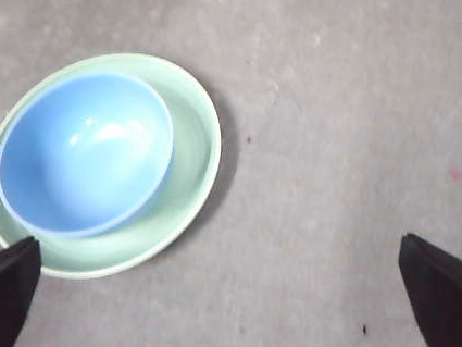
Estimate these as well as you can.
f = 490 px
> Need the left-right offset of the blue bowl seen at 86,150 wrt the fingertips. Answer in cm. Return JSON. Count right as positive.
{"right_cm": -11.7}
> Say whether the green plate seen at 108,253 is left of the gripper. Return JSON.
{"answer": true}
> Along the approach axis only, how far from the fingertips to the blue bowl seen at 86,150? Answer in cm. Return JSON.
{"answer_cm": 29.1}
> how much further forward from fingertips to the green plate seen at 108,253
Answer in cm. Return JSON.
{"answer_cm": 21.7}
